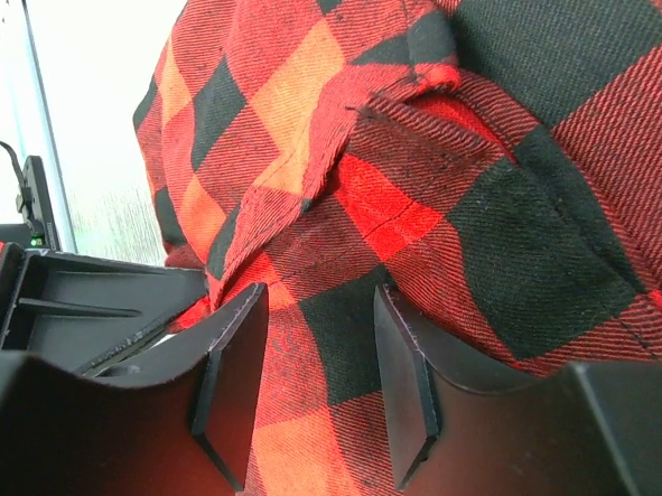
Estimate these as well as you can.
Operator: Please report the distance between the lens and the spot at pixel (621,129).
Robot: Depth: 3.5 inches.
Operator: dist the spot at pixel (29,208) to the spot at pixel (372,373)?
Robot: Somewhere around 18.0 inches.
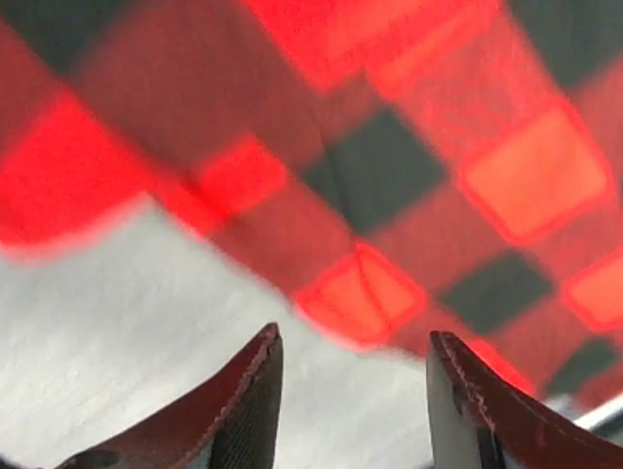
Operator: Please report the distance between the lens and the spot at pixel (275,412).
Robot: Depth: 5.2 inches.
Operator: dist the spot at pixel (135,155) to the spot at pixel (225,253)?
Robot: Somewhere around 1.9 inches.
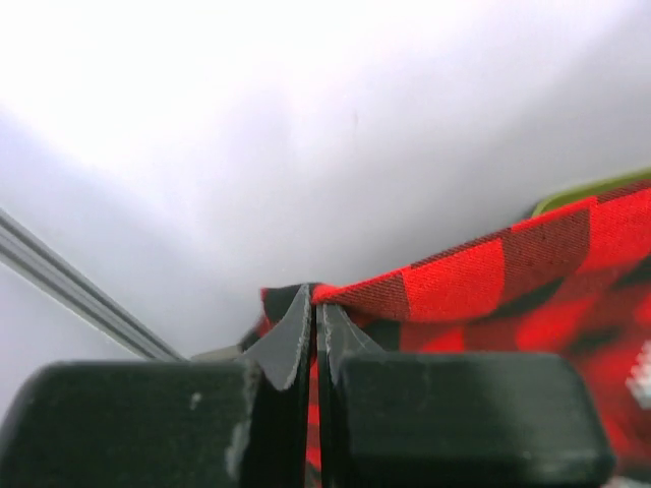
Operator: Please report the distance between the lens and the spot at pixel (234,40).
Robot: Depth: 13.5 inches.
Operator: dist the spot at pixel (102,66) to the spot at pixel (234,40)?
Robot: Somewhere around 4.5 inches.
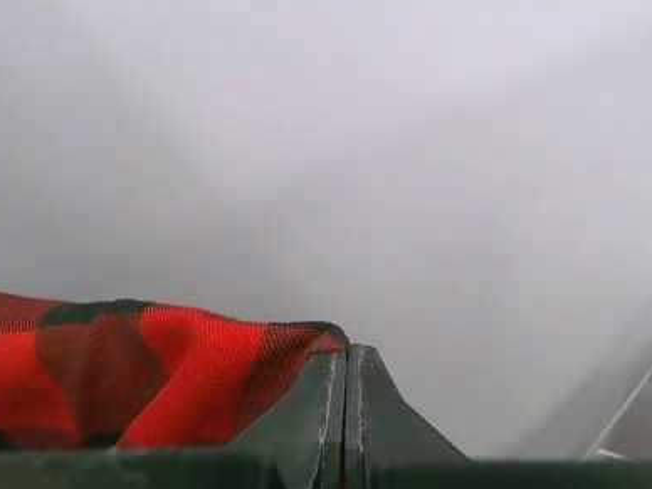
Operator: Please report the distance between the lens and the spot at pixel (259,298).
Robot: Depth: 21.6 inches.
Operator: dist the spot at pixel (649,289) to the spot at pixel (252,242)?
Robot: Somewhere around 11.7 inches.
